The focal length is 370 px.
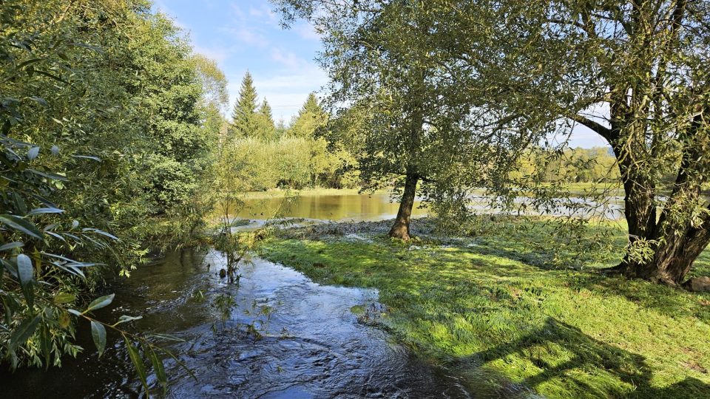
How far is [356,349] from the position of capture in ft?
23.8

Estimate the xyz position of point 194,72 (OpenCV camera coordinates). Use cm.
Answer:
(-895, -710, 2064)

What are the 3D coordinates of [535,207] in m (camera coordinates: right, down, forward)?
(3.39, 0.16, 6.99)

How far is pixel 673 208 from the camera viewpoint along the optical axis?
5.39 meters

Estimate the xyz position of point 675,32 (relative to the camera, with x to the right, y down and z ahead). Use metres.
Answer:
(4.95, -2.59, 5.73)

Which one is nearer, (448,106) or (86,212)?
(86,212)

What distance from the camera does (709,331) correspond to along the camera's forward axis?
6.78 meters

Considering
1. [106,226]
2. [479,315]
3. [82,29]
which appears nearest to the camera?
[106,226]

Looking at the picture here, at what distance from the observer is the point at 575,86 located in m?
5.31

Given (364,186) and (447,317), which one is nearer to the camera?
(447,317)

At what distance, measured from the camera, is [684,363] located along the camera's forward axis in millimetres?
6027

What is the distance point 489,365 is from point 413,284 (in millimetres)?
4035

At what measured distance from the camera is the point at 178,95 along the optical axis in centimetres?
1898

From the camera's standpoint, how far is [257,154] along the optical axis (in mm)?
43594

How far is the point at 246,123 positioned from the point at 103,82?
72.5m

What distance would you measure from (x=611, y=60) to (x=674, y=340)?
528 centimetres

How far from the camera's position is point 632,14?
18.1 ft

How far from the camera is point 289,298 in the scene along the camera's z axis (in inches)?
401

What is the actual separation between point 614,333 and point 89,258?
10397mm

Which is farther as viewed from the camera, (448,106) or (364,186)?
(364,186)

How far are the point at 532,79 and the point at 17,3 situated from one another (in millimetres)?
6521

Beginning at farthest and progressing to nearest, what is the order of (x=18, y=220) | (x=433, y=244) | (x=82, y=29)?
1. (x=433, y=244)
2. (x=82, y=29)
3. (x=18, y=220)

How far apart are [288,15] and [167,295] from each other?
11457 millimetres
